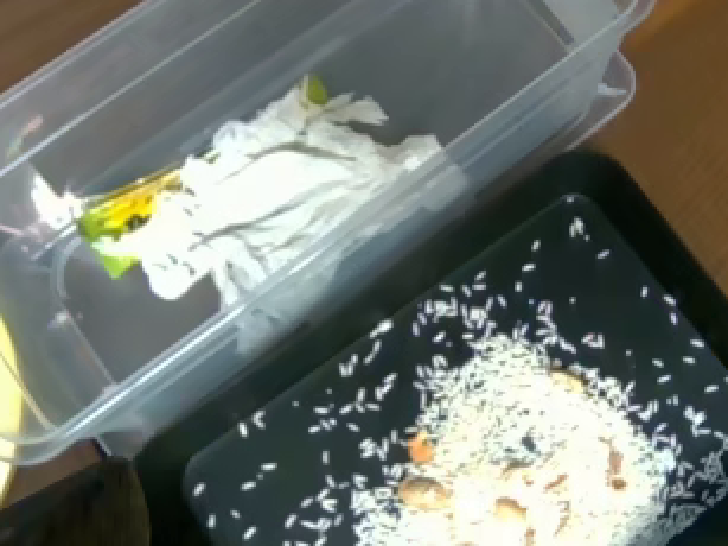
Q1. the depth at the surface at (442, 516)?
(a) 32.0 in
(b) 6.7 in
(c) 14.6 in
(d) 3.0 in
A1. c

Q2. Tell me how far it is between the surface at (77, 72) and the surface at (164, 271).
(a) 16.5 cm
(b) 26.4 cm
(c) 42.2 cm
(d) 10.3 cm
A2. d

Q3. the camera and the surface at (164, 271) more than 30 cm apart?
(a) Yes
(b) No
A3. a

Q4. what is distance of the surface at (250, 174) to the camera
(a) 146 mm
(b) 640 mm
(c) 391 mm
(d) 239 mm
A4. c

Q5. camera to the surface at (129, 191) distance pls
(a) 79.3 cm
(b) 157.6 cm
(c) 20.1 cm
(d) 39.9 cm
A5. d

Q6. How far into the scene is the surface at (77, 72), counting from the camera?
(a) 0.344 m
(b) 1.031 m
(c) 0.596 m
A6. a

